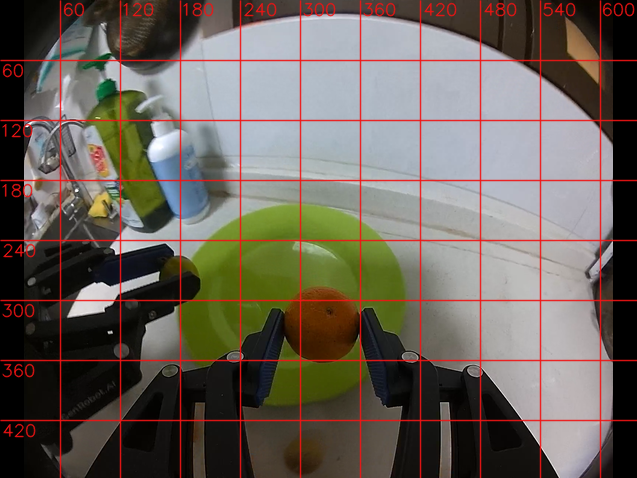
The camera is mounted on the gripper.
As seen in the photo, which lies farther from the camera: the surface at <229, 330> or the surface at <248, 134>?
surface at <248, 134>
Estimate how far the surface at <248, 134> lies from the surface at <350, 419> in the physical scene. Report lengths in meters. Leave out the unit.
0.336
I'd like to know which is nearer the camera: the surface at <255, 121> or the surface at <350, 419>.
surface at <350, 419>
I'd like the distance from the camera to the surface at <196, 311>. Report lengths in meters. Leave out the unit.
0.187
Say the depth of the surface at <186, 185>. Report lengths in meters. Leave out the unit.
0.244
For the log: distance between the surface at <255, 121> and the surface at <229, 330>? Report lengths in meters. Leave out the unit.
0.246
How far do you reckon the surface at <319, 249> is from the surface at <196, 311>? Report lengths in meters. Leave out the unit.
0.144
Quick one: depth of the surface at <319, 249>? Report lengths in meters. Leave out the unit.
0.249
